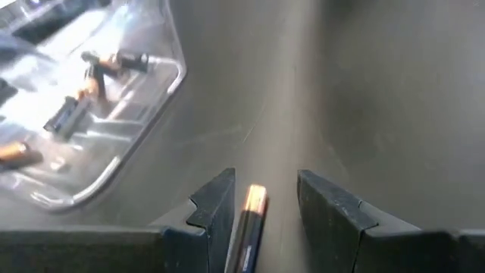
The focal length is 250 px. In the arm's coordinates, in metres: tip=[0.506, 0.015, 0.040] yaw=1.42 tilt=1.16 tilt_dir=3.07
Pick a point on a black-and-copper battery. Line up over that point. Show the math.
Black-and-copper battery: pixel (255, 208)
Spot straight below the gripper: (272, 209)
Offset right in the picture ≈ -0.008 m
Offset up in the picture ≈ -0.001 m
Picture right, in the arm's axes = (cos(yaw), sin(yaw)) = (cos(1.42), sin(1.42)) = (0.150, 0.989)
Picture up, in the arm's axes = (-sin(yaw), cos(yaw)) = (-0.989, 0.150)
Move = offset right × picture right + offset up × picture up = -0.008 × (0.150, 0.989) + (-0.001) × (-0.989, 0.150) = (0.000, -0.008) m
Target = tip + move = (0.506, 0.015) + (0.000, -0.008) = (0.506, 0.007) m
Length of the move = √(0.000² + (-0.008)²) = 0.008 m
Lined up to begin with (within 0.02 m)? 0.008 < 0.02, so yes
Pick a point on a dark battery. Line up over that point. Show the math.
Dark battery: pixel (133, 61)
Spot straight below the gripper: (272, 209)
Offset right in the picture ≈ -0.121 m
Offset up in the picture ≈ 0.159 m
Picture right, in the arm's axes = (cos(yaw), sin(yaw)) = (cos(1.42), sin(1.42)) = (0.150, 0.989)
Picture up, in the arm's axes = (-sin(yaw), cos(yaw)) = (-0.989, 0.150)
Move = offset right × picture right + offset up × picture up = -0.121 × (0.150, 0.989) + 0.159 × (-0.989, 0.150) = (-0.175, -0.096) m
Target = tip + move = (0.506, 0.015) + (-0.175, -0.096) = (0.331, -0.081) m
Length of the move = √((-0.175)² + (-0.096)²) = 0.200 m
Lined up to begin with (within 0.02 m)? 0.200 ≥ 0.02, so no
